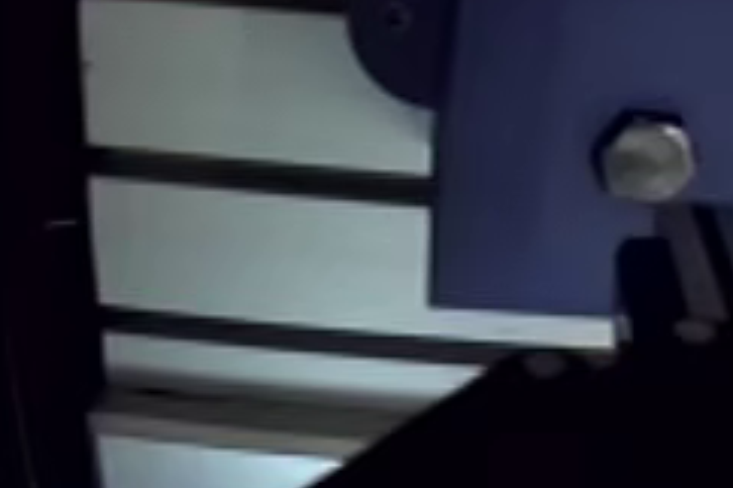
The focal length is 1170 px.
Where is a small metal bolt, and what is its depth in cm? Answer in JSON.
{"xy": [646, 156], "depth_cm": 21.2}
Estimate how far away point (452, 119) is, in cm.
21.1
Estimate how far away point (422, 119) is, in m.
0.289
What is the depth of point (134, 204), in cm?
29.7
